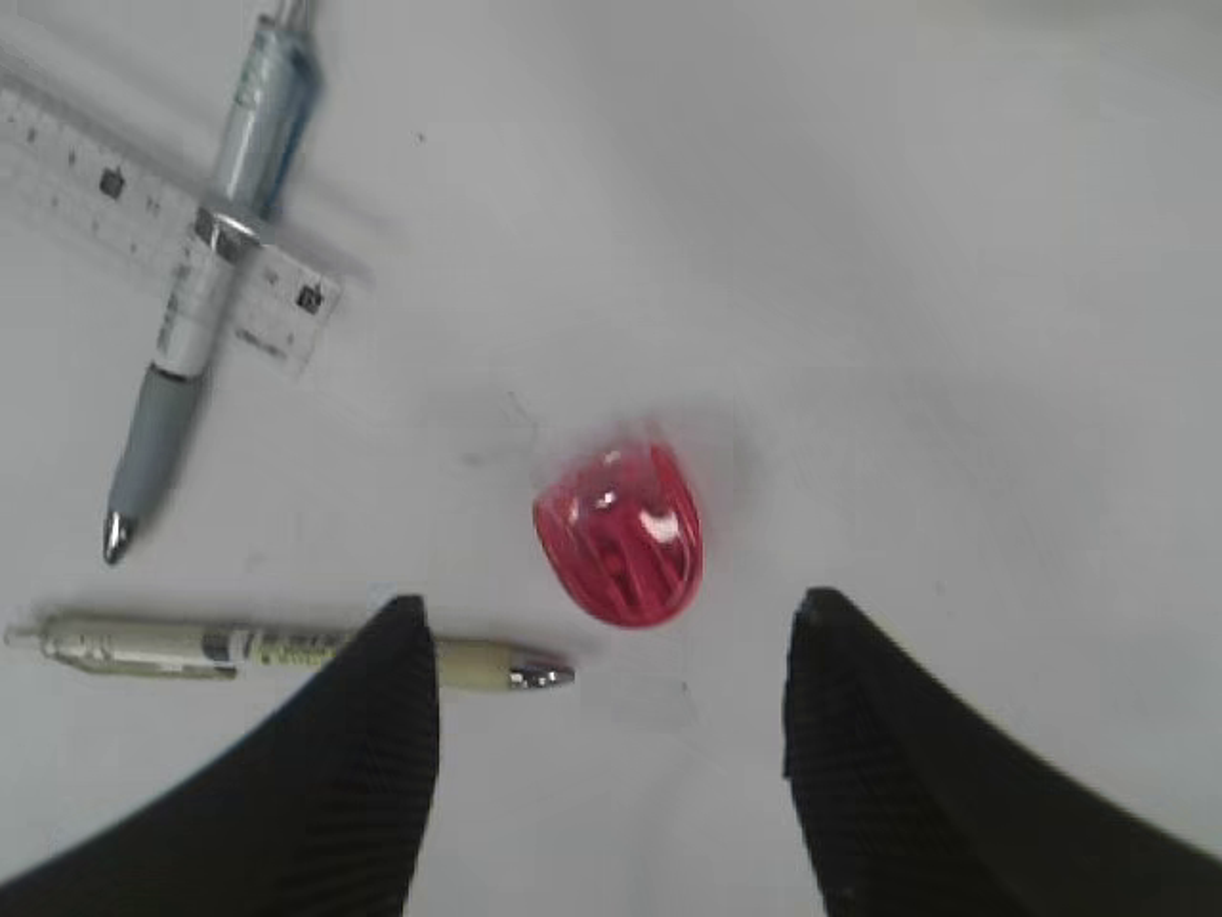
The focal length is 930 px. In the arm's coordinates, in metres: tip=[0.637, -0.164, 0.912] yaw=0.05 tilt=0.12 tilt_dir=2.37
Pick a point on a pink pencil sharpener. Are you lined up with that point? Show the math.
Pink pencil sharpener: at (619, 532)
Where the gripper would land: (633, 369)
Offset right in the picture ~ -0.003 m
Offset up in the picture ~ -0.035 m
Picture right, in the arm's axes = (cos(yaw), sin(yaw)) = (cos(0.05), sin(0.05)) = (0.999, 0.050)
Picture up, in the arm's axes = (-sin(yaw), cos(yaw)) = (-0.050, 0.999)
Move = offset right * picture right + offset up * picture up = -0.003 * (0.999, 0.050) + (-0.035) * (-0.050, 0.999) = (-0.001, -0.035) m
New position = tip + move = (0.637, -0.164) + (-0.001, -0.035) = (0.636, -0.199) m
Length of the move = sqrt((-0.001)**2 + (-0.035)**2) = 0.035 m
Lined up (within 0.02 m)? 0.035 >= 0.02, so no
